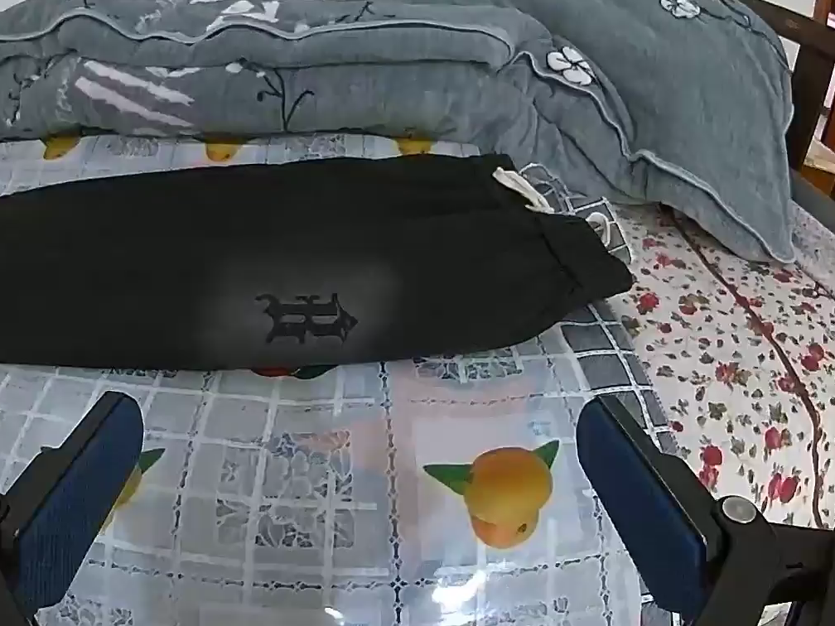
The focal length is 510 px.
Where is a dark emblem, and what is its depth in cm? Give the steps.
Position in the image: (316, 316)
Edge pixels: (270, 319), (353, 317)
Apparent size = √((353 − 270)² + (319 − 317)²) = 83 px
Actual size ≈ 5.9 cm
Distance = focal length × actual size / apparent size = 510 × 5.9 / 83 = 36.3 cm
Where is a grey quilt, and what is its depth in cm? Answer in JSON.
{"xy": [647, 89], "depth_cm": 53.1}
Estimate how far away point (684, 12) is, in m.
0.54
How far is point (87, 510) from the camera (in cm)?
7.7
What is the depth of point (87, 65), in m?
0.58
